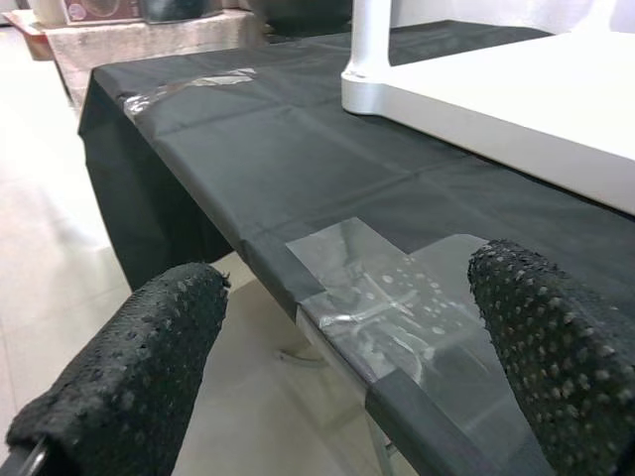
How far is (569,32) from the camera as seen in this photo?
76.1 centimetres

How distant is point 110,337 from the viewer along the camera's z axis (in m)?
0.07

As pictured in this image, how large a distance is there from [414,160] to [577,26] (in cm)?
68.9

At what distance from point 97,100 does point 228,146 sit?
0.39 metres

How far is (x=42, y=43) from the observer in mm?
898

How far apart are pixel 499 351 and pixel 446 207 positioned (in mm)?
167

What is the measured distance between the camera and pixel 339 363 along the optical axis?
0.16 meters

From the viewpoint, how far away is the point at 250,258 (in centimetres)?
22.0

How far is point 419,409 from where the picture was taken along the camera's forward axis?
13.9 cm

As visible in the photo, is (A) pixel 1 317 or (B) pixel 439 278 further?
(A) pixel 1 317

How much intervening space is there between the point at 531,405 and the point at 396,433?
0.08 meters

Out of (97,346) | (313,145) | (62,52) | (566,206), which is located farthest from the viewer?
(62,52)

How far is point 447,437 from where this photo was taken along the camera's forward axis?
130mm

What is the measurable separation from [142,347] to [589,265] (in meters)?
0.21

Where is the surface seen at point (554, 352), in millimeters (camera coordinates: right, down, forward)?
(40, 20, 69)

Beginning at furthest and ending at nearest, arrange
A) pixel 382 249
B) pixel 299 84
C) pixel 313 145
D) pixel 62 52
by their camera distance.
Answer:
pixel 62 52, pixel 299 84, pixel 313 145, pixel 382 249

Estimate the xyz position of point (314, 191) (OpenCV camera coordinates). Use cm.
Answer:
(-0.5, -2.9, 26.1)

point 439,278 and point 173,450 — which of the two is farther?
point 439,278

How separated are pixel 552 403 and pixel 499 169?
24.8cm

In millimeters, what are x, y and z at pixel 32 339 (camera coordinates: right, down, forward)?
(-712, 252, 992)

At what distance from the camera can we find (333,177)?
278 mm

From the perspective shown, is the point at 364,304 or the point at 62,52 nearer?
the point at 364,304

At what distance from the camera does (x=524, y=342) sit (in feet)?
0.25
